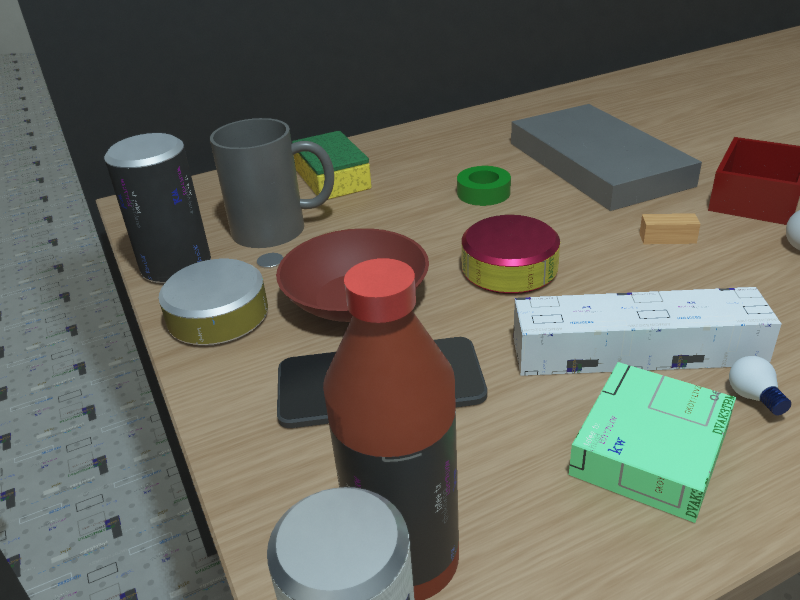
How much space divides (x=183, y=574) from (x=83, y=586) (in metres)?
0.166

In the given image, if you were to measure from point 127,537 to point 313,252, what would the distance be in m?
0.892

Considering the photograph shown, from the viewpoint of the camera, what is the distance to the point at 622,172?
0.737 metres

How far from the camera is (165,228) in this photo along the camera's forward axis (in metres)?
0.637

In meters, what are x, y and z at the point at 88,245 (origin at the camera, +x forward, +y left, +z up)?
(2.183, 0.926, 0.162)

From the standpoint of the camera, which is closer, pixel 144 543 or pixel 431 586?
pixel 431 586

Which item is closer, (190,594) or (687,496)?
(687,496)

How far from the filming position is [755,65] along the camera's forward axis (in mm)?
1058

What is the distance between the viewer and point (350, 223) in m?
0.745

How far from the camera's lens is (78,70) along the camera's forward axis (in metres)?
0.794

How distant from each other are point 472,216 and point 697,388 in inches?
12.76

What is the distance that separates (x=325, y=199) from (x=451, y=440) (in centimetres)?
42.5

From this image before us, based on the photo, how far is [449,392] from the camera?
1.091ft

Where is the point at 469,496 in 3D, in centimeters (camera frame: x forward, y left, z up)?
(45.1, -4.3, -12.1)

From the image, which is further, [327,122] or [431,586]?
[327,122]

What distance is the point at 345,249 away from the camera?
0.665 meters

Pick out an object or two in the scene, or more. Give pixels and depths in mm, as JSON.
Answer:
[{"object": "bulb", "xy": [758, 383], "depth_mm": 486}, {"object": "sponge", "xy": [343, 161], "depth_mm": 782}]

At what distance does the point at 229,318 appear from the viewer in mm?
579
